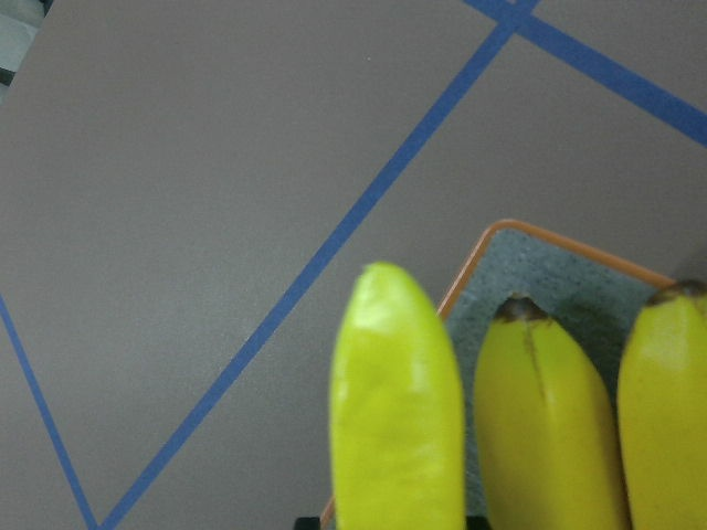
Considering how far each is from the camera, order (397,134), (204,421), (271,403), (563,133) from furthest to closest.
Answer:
(204,421)
(271,403)
(397,134)
(563,133)

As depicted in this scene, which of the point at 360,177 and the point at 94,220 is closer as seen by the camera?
the point at 360,177

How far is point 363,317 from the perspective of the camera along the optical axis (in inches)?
6.06

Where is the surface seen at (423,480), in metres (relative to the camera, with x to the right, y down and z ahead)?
(0.019, 0.058, 0.139)

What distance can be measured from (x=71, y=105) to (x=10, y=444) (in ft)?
0.935

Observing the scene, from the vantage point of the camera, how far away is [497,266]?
0.167 metres

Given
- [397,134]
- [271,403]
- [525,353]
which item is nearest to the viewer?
[525,353]

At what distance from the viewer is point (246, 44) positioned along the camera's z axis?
1.086ft

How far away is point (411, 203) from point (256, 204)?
103mm

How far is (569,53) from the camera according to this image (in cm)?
22.5

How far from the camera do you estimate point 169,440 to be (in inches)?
12.73

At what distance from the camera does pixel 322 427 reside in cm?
26.8

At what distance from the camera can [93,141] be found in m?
0.407

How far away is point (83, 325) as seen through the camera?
1.263 ft

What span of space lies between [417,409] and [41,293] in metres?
0.391

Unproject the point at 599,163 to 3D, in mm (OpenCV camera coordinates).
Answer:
(102, -43, 214)

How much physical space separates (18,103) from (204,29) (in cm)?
24.8

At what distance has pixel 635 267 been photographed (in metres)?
0.202

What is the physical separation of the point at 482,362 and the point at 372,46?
0.196 meters

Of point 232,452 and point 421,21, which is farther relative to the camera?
point 232,452

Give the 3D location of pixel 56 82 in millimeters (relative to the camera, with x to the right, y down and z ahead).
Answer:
(-260, -162, 448)

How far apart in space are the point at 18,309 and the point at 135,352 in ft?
0.528

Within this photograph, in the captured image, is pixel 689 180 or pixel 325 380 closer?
pixel 689 180
